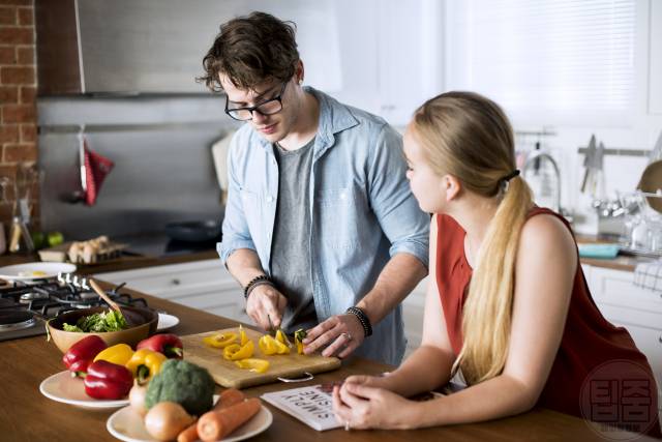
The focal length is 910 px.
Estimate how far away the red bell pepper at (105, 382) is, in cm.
185.8
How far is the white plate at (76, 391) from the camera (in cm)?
193.1
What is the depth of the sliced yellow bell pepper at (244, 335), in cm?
222.9
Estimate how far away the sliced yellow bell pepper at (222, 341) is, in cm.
228.9
